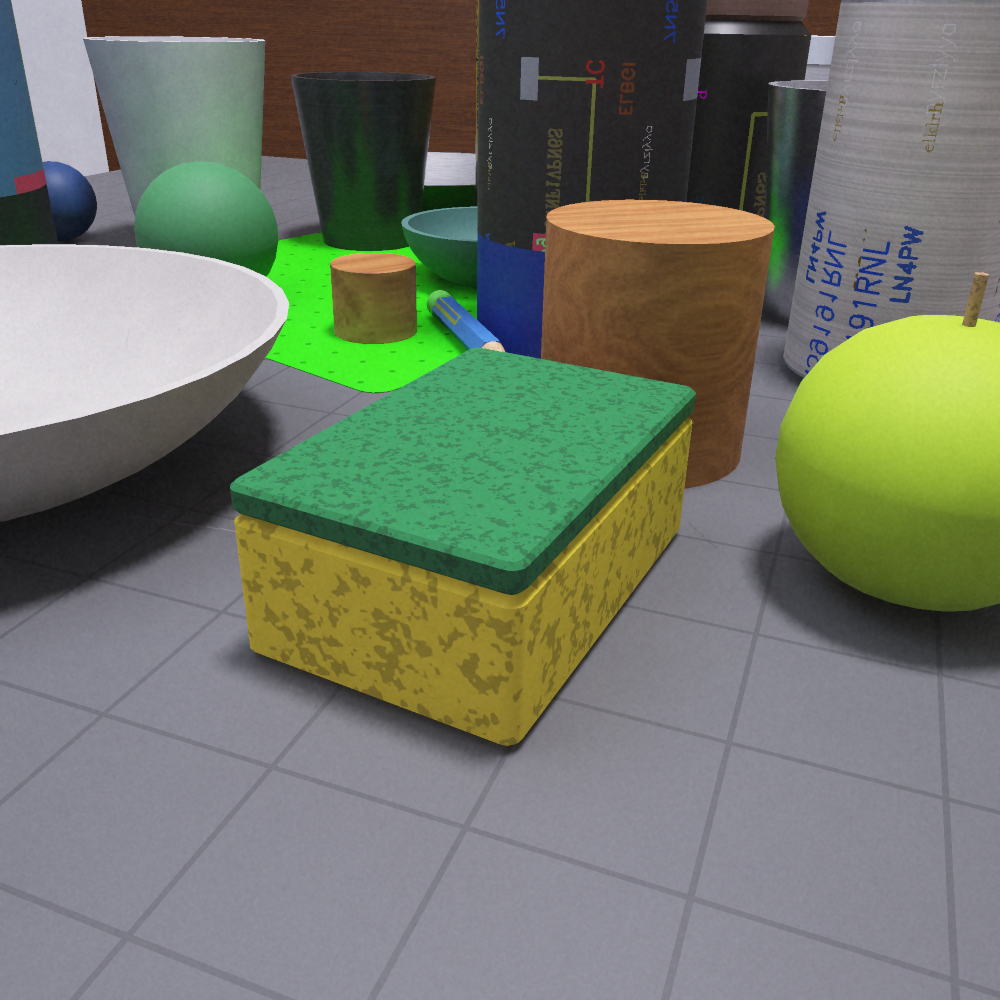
(1) Tell me the depth offset from the sponge at 464,534 to the cup at 180,103.
A) 28.5 centimeters B) 61.7 centimeters
Solution: A
(2) Of the cylinder at 663,306 and pixel 220,53, which sits deeper in the scene?
A) the cylinder at 663,306 B) pixel 220,53
Solution: B
(3) Let me know the depth of pixel 98,404.
A) 14.5 centimeters B) 57.1 centimeters C) 28.8 centimeters D) 7.3 centimeters
Solution: C
(4) depth of pixel 161,372
A) 16.4 centimeters B) 29.5 centimeters C) 9.2 centimeters D) 53.0 centimeters
Solution: B
(5) How far away does pixel 37,237 sit from the point where this was shot?
A) 22.4 centimeters B) 41.7 centimeters
Solution: B
(6) So how far is the sponge at 464,534 from the cup at 180,103?
A) 37.1 centimeters B) 19.7 centimeters C) 10.5 centimeters D) 69.8 centimeters
Solution: A
